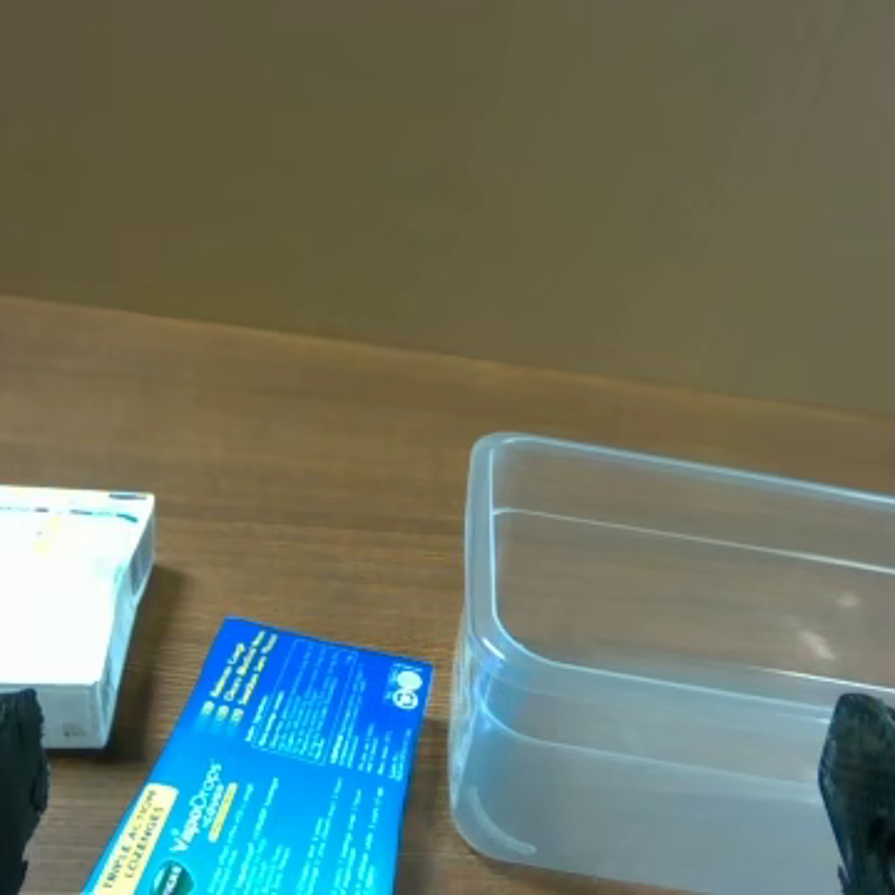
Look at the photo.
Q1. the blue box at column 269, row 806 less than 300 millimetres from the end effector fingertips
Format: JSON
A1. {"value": true}

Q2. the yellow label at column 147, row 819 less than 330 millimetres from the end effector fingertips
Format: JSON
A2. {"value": true}

